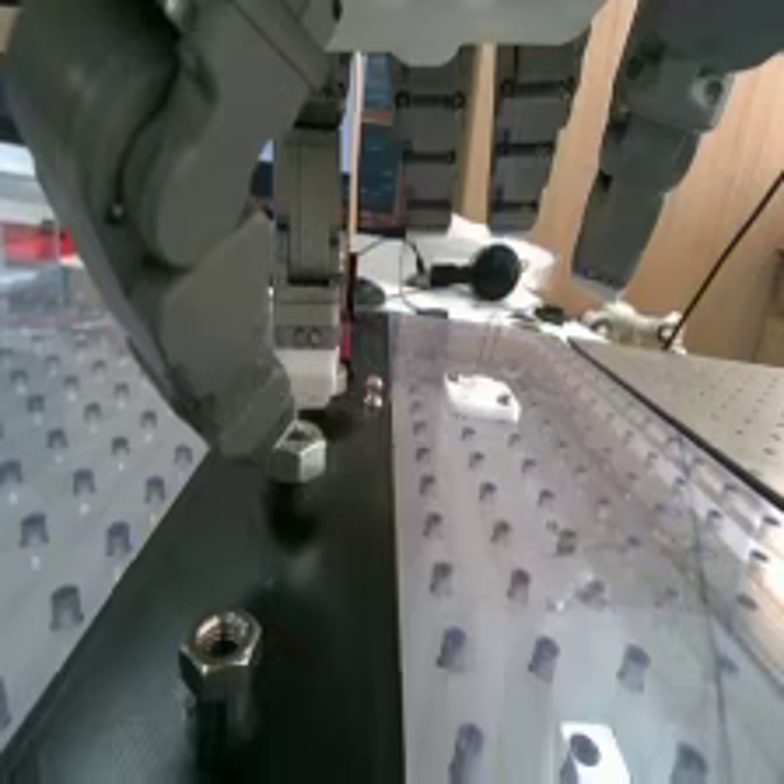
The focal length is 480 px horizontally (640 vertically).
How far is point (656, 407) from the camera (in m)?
0.324
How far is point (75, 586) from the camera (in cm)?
12.3
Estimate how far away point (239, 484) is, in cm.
15.8
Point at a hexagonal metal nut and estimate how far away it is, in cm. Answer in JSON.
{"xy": [218, 656], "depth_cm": 8.9}
